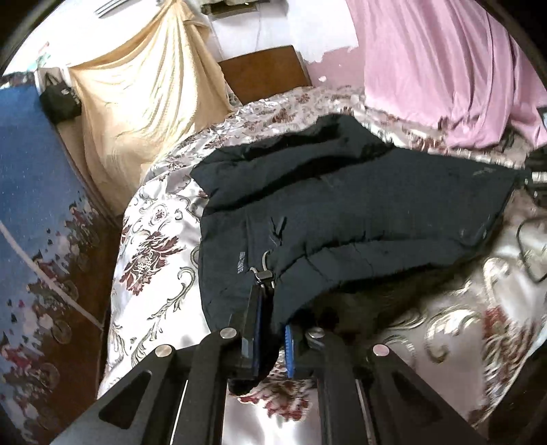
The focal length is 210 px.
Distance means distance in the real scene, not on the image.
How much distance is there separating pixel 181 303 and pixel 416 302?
27.1 centimetres

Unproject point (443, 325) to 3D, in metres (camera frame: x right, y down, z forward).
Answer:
(0.148, 0.075, 0.124)

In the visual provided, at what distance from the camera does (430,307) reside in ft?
0.466

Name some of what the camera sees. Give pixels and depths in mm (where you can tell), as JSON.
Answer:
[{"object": "cream curtain", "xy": [147, 103], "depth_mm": 1018}, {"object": "wooden headboard", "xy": [263, 75], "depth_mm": 1416}, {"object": "pink sheet", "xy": [462, 68]}, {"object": "drawcord toggle", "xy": [263, 276]}, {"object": "large dark padded jacket", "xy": [342, 205]}]

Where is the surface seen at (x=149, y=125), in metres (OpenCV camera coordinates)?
(-0.775, -0.719, 1.035)

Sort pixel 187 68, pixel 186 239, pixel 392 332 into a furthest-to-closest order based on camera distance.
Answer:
pixel 187 68 → pixel 186 239 → pixel 392 332

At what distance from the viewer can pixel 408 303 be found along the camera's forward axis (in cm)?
15.2

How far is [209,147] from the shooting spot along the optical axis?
0.815 meters

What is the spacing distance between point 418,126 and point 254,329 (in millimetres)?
804

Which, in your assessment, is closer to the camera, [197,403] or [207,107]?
[197,403]

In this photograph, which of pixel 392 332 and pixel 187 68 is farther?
pixel 187 68

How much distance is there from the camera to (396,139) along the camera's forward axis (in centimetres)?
48.2

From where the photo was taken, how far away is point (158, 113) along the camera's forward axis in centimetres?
105.2

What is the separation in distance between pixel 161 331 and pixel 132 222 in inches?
16.62

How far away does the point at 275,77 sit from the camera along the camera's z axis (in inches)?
57.12

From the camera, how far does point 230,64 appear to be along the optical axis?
4.209 ft

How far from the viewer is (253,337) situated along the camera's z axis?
7.4 centimetres

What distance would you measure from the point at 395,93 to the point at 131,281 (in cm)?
115.1
